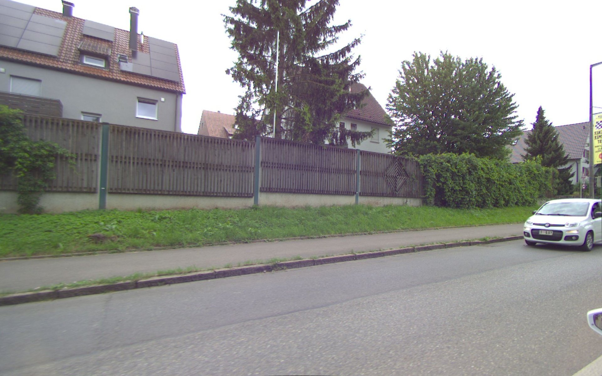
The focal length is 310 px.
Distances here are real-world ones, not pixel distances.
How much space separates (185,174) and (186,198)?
826mm

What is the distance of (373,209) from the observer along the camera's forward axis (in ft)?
44.8

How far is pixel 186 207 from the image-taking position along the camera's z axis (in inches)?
419

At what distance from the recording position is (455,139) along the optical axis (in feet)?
73.6

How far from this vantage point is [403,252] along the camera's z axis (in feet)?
27.9

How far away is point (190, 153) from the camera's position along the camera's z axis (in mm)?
10648

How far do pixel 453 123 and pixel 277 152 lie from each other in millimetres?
15724

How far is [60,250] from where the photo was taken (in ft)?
22.5

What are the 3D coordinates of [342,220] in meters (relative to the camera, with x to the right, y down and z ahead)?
(1.54, 1.11, 11.97)

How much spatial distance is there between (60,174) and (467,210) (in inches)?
697

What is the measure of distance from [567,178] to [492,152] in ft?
90.9

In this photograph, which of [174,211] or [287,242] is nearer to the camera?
[287,242]

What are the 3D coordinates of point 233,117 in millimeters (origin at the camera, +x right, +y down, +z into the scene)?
(-3177, -3172, 14001)

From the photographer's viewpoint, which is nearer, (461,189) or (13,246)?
(13,246)

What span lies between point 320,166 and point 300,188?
1.38m

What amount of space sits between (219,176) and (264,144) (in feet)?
7.02

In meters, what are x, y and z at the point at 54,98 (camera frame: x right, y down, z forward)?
(-13.89, -4.93, 17.21)

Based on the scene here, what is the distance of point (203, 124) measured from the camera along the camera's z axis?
51359 millimetres

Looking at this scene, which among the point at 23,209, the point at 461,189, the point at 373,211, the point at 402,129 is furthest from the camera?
the point at 402,129

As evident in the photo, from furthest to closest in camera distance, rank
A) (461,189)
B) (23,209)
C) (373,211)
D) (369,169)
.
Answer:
(461,189) → (369,169) → (373,211) → (23,209)

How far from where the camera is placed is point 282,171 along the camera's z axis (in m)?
12.5

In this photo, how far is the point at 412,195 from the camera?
16.5m

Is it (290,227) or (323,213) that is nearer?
(290,227)
